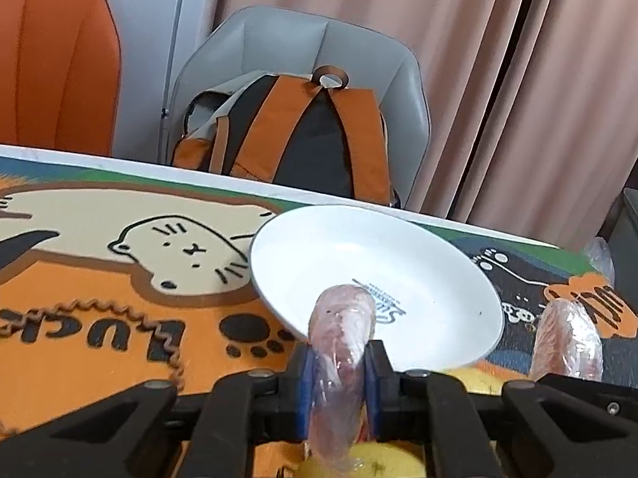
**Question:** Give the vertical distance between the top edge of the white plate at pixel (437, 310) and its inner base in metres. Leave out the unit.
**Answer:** 0.03

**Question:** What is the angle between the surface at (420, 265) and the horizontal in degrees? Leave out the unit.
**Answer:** 38

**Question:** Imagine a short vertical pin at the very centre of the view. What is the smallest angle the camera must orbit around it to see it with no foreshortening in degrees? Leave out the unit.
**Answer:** 31

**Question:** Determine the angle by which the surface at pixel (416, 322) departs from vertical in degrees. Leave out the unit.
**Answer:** 89

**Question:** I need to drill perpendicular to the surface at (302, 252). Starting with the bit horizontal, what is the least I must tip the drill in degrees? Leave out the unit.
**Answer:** 57

